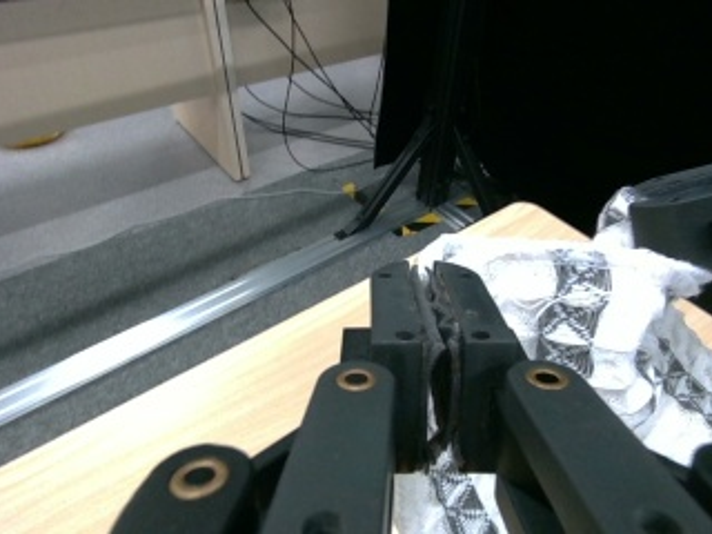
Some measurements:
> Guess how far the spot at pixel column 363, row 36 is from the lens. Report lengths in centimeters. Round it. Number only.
159
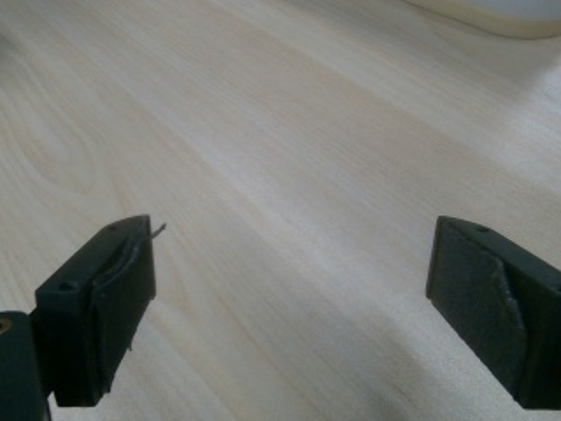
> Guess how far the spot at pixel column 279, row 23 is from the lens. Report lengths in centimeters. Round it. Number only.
22
